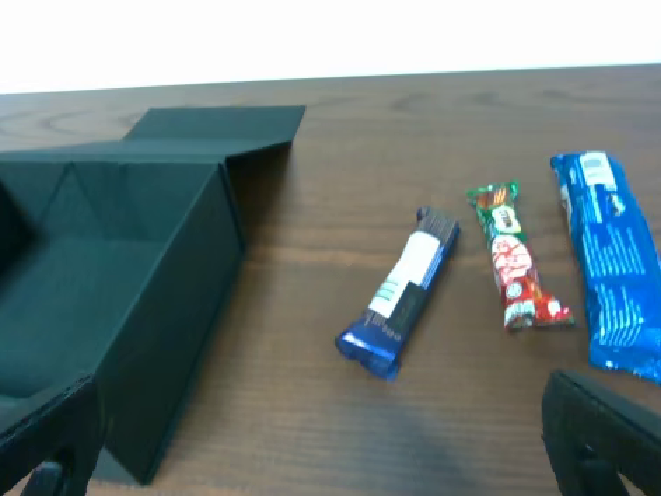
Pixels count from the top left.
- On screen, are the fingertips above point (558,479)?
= yes
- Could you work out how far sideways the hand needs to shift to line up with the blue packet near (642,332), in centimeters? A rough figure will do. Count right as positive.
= 17
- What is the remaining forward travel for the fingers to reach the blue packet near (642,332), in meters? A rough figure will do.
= 0.12
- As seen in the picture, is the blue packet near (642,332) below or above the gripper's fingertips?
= above
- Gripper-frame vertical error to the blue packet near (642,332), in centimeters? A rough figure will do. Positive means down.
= 7
